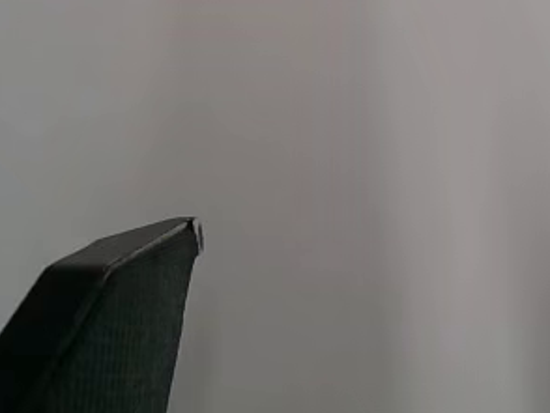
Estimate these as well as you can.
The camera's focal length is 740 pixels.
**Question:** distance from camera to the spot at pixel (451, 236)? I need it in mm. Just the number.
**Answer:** 164

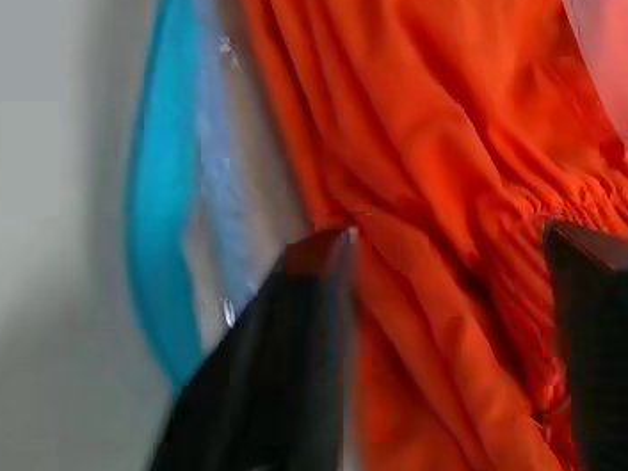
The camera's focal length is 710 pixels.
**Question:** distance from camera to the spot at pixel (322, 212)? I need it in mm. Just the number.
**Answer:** 130

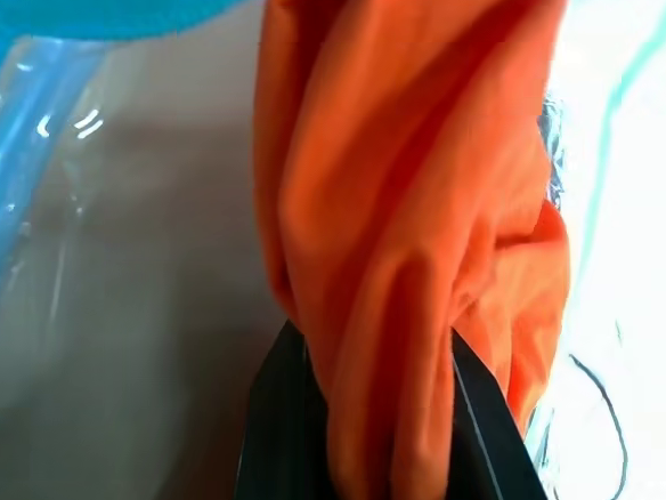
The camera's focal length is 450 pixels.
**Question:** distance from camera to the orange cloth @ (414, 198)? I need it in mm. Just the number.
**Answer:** 60

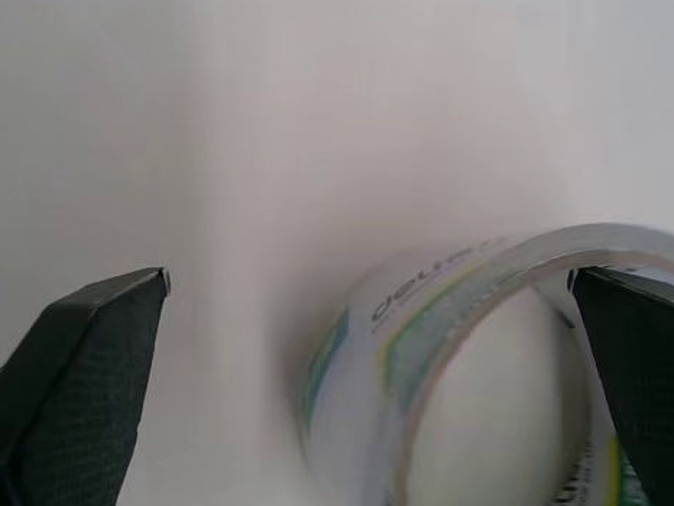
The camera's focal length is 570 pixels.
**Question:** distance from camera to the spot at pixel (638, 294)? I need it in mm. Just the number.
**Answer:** 82

